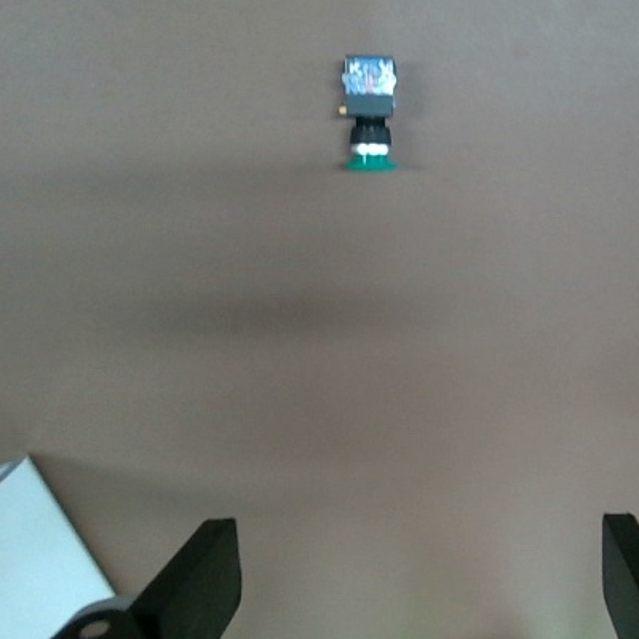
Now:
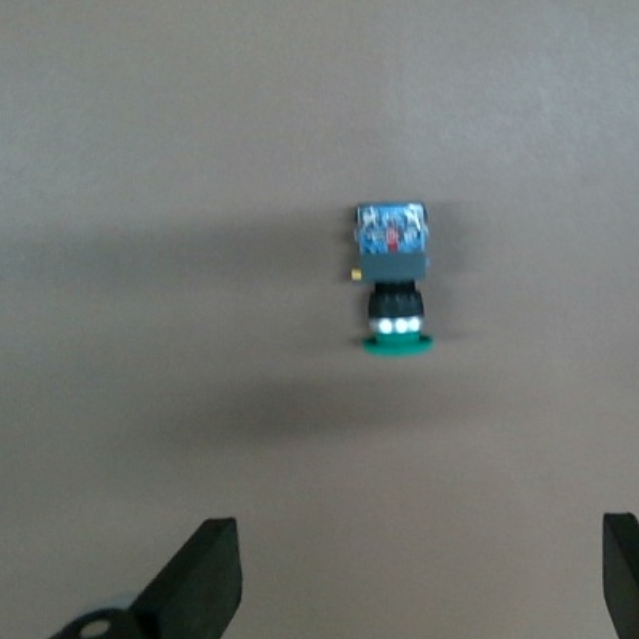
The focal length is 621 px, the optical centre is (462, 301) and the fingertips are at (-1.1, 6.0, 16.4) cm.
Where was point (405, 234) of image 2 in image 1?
[379, 80]
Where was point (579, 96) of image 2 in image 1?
out of view
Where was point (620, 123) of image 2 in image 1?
[544, 10]
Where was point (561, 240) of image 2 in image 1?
[496, 98]
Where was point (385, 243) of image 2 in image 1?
[364, 86]
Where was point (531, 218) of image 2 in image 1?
[474, 79]
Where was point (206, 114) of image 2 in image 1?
out of view
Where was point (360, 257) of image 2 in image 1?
[345, 96]
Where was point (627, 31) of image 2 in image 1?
out of view
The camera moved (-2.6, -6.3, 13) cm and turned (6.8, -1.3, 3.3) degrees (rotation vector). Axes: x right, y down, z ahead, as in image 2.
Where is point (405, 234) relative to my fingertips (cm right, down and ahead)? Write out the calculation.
Same point in image 1: (379, 80)
Lens distortion: small
Corrected for the turn = (379, 80) rotated by (-6.8, 1.3, -3.3) degrees = (386, 165)
Disparity in y = 165 - 234 = -69 px
Pixels from centre = 165 - 301 = -136 px
Depth = (focal length * move down - pixels from centre * move ahead) / disparity = (621 * (-6.3) - (-136) * 13) / (-69) = (-3912.3 - (-1768)) / (-69) = -2144.3 / (-69) = 31.1 cm
Right of the camera = (x - centre x) * depth / focal length = (405 - 462) * 31.1 / 621 = -2.9 cm
Down from the camera = (y - centre y) * depth / focal length = (234 - 301) * 31.1 / 621 = -3.4 cm
From the fingertips = (right, down, depth) - fingertips = (-2.9, -3.4, 31.1) - (-1.1, 6.0, 16.4) = (-1.8, -9.4, 14.7) cm
Between the fingers? no
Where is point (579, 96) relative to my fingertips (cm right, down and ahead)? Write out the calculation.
Same point in image 1: out of view, so can't triangulate
Depth by eye ~ 32.1 cm
Right of the camera = (x - centre x) * depth / focal length = (579 - 462) * 32.1 / 621 = 6.0 cm
Down from the camera = (y - centre y) * depth / focal length = (96 - 301) * 32.1 / 621 = -10.6 cm
From the fingertips = (right, down, depth) - fingertips = (6.0, -10.6, 32.1) - (-1.1, 6.0, 16.4) = (7.1, -16.6, 15.7) cm
Between the fingers? no
